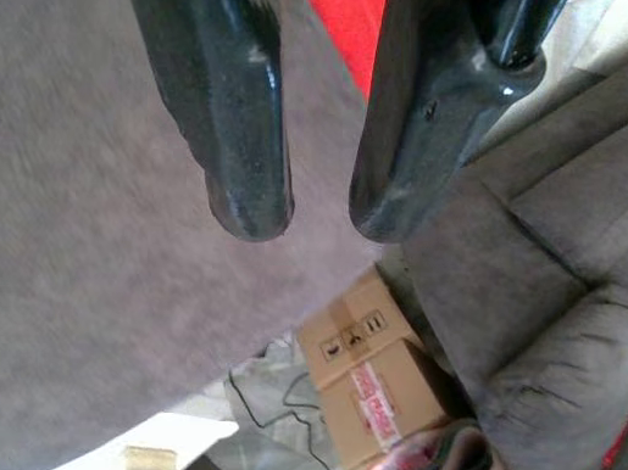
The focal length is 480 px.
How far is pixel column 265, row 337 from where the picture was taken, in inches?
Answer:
approximately 12.4 in
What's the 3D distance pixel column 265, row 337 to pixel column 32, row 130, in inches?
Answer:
approximately 7.1 in
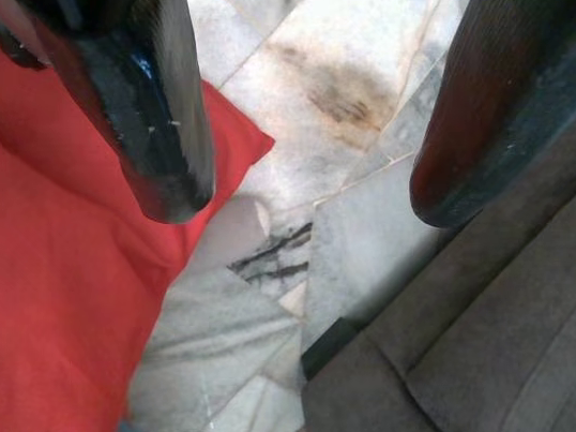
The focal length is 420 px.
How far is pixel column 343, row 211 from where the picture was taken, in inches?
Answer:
approximately 30.4 in
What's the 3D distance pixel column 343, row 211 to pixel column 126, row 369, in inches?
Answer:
approximately 19.5 in
